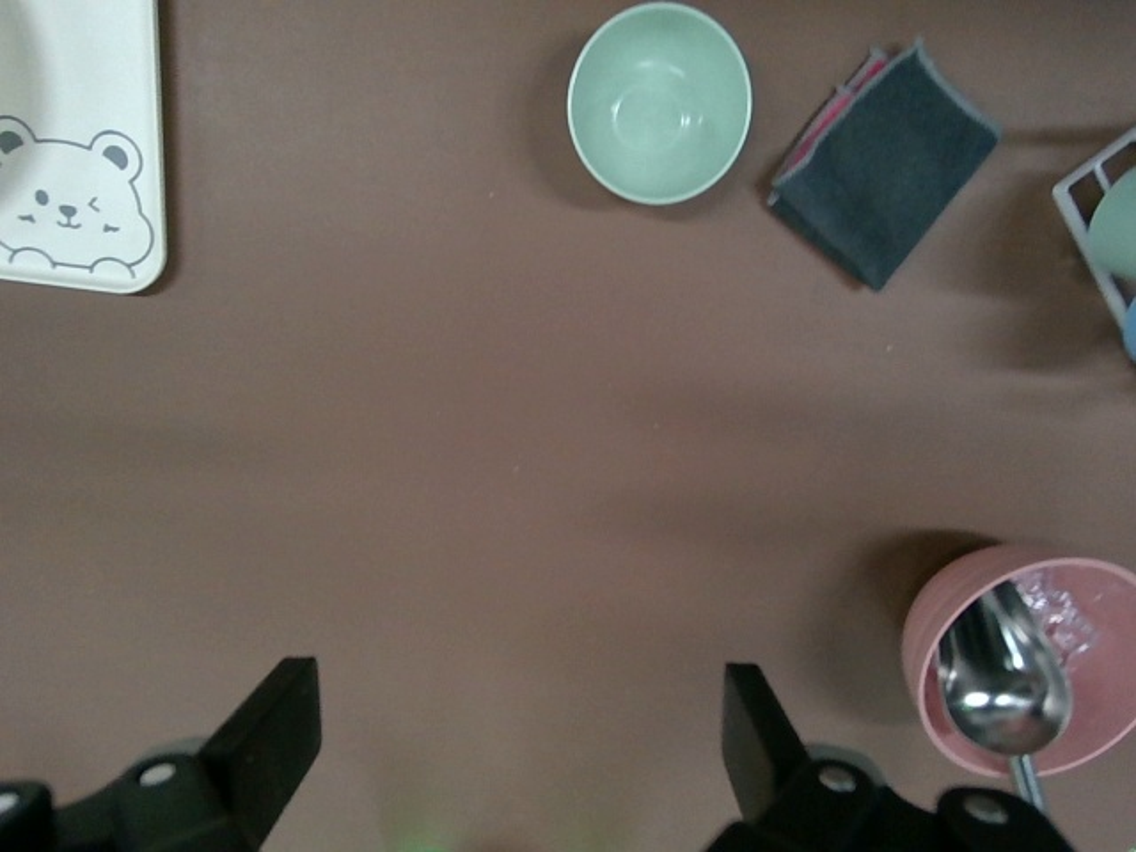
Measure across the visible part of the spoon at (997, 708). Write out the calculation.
Physical size ≈ 9.3 cm
Edges: (959, 728), (1064, 675)
Apparent size = √((1064 − 959)² + (728 − 675)²) = 118 px
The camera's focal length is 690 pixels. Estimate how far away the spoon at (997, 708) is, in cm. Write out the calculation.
Depth = focal length × physical size / apparent size = 690 × 9.3 / 118 = 54.4 cm
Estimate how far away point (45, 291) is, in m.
0.507
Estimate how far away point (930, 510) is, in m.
0.589
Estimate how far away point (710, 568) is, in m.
0.595
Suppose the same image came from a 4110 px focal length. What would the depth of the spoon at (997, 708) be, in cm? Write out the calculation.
Depth = focal length × physical size / apparent size = 4110 × 9.3 / 118 = 323.9 cm
